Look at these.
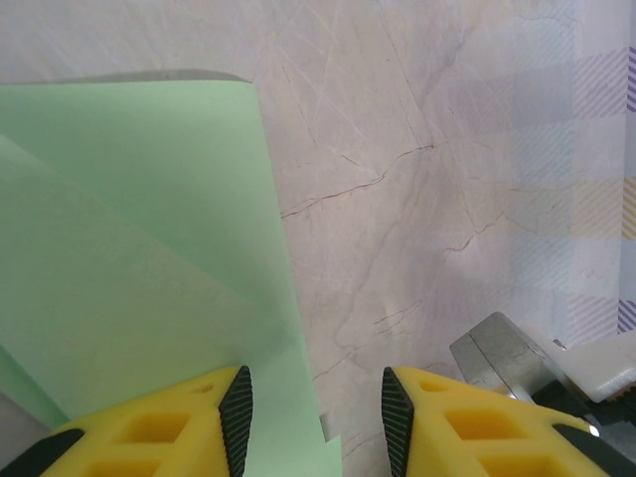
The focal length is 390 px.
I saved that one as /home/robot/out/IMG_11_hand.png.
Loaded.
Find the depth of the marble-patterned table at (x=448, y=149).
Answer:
16.8 centimeters.
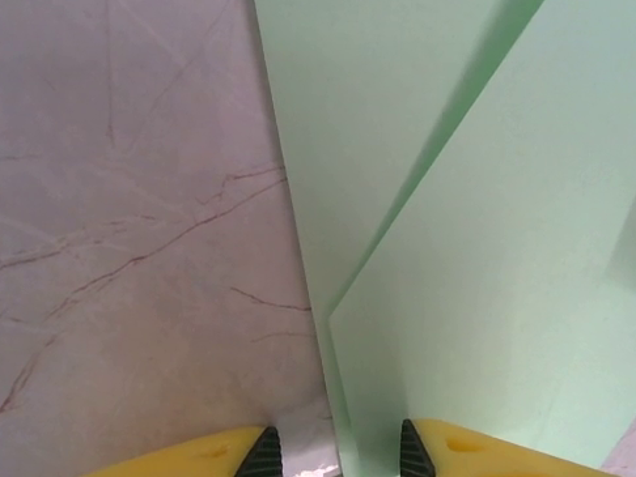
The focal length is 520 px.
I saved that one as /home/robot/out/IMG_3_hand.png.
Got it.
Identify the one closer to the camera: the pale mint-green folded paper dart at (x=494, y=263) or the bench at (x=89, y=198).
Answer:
The bench.
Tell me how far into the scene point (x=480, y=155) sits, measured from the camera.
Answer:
8.7 centimeters.
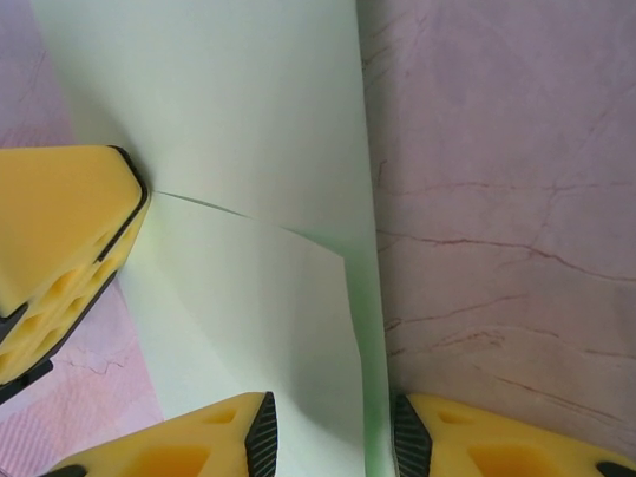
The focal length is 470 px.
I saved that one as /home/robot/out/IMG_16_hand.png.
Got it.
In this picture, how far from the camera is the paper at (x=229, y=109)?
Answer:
8.8 centimeters.
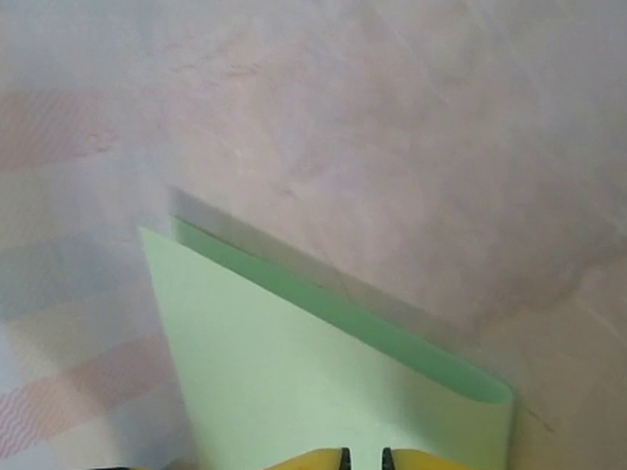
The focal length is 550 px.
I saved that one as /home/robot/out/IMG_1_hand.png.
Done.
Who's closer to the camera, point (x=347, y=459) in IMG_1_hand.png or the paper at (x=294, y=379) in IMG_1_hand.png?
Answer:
Point (x=347, y=459) in IMG_1_hand.png.
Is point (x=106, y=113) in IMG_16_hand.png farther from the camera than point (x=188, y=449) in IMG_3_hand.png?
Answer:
Yes.
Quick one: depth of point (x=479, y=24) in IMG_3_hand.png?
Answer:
7.9 centimeters.
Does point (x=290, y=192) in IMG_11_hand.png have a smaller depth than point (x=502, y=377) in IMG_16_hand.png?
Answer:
No.
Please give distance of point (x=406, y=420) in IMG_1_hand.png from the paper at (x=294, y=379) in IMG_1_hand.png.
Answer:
3.2 centimeters.
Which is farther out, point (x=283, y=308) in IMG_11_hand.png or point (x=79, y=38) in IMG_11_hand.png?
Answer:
Point (x=283, y=308) in IMG_11_hand.png.
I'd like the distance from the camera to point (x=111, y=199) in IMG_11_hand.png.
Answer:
7.6 centimeters.
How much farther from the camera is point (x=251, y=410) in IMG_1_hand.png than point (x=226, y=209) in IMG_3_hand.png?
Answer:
6.8 centimeters.
